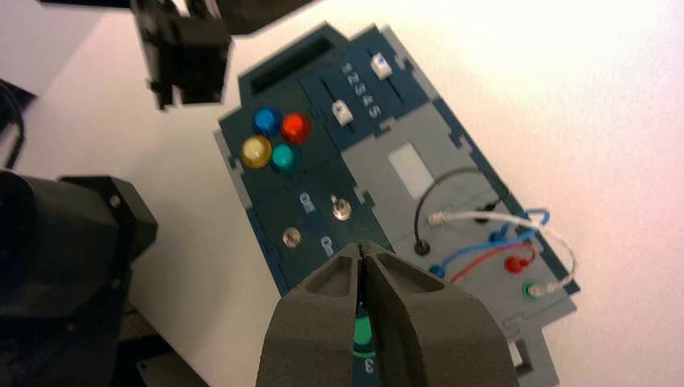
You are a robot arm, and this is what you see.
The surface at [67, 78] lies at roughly 58.1 centimetres from the camera.
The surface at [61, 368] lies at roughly 33.9 centimetres from the camera.
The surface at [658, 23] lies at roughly 38.4 centimetres from the camera.
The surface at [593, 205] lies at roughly 35.2 centimetres from the camera.
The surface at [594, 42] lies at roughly 39.4 centimetres from the camera.
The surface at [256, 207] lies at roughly 33.9 centimetres from the camera.
